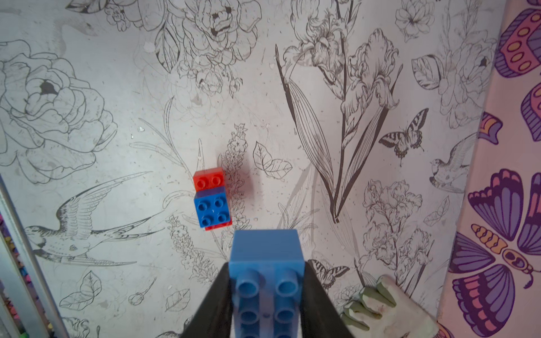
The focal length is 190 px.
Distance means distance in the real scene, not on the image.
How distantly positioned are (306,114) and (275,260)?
225mm

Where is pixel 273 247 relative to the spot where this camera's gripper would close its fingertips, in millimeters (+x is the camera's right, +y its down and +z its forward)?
(3, -16, -8)

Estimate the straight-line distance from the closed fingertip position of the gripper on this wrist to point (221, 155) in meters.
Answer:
0.188

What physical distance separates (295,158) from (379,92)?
0.157 m

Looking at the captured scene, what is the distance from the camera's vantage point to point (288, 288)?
8.0 centimetres

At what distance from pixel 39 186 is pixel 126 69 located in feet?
0.550

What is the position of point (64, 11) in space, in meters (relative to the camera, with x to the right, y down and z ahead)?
(-0.206, -0.147, 0.194)

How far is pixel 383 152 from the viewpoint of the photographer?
1.033 ft

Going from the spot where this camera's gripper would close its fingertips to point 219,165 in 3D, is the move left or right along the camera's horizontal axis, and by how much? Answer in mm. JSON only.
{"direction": "left", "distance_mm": 65}

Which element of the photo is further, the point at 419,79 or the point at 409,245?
the point at 409,245

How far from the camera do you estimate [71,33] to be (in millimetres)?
199

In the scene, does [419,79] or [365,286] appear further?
[365,286]

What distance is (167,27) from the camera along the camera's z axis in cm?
21.4

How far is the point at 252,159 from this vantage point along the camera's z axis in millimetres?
271

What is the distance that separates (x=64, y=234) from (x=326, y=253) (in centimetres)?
38.5

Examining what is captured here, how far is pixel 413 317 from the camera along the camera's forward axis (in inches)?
16.67

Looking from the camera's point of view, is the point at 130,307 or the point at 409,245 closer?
the point at 130,307

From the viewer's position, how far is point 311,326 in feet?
0.233

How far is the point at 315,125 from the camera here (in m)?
0.279

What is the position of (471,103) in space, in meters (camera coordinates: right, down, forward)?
(0.356, -0.100, 0.328)

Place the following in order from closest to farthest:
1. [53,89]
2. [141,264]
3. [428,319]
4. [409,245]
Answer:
[53,89], [141,264], [409,245], [428,319]

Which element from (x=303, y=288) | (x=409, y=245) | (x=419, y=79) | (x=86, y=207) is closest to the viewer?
(x=303, y=288)

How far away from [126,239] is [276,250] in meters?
0.269

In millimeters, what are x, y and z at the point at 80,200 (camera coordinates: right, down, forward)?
(-232, 41, 239)

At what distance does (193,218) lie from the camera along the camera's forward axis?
0.274 metres

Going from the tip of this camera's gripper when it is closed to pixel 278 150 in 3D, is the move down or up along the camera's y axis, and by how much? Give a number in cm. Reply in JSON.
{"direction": "up", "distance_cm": 7.1}

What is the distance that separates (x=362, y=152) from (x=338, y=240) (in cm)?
15.0
